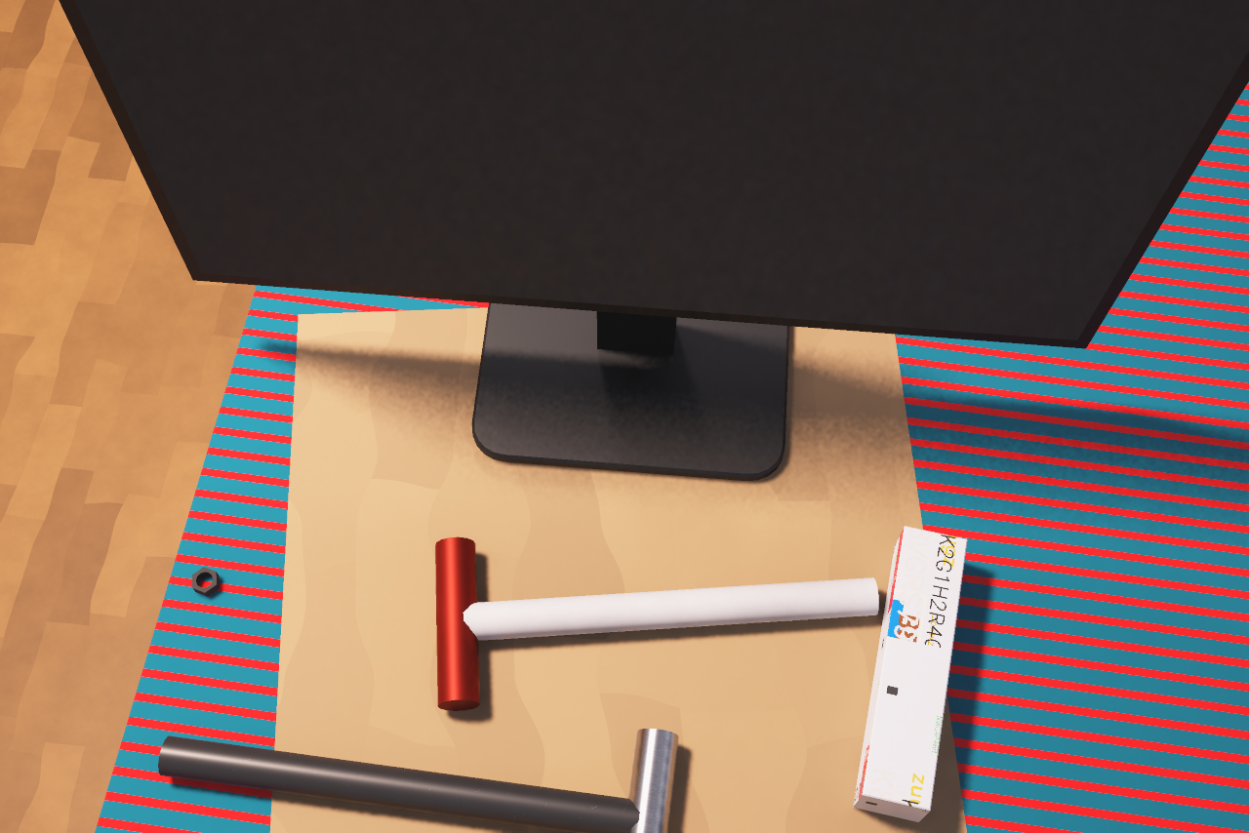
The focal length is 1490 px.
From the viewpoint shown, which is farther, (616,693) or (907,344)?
(907,344)

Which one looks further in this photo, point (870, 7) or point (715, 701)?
point (715, 701)

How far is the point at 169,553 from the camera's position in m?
2.001

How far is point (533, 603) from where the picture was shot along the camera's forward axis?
972mm

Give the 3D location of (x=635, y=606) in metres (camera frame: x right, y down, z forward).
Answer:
(0.007, 0.124, 0.970)

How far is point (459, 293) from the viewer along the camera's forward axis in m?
0.994

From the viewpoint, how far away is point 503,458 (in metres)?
1.034

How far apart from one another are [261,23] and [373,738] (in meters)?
0.452

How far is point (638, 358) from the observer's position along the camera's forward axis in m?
1.067

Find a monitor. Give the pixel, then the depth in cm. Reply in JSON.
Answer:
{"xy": [672, 180], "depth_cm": 85.9}

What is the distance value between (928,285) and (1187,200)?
0.328 metres

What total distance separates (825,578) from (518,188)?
1.114ft

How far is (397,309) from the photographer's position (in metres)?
1.094

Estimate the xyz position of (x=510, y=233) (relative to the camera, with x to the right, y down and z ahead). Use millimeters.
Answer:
(-70, -113, 923)

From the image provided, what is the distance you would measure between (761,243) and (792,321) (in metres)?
0.097

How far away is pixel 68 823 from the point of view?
1.845 meters

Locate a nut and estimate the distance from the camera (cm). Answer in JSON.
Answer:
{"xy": [202, 575], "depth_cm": 99.7}

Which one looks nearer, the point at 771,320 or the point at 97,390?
the point at 771,320

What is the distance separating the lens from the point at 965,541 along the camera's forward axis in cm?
97.8
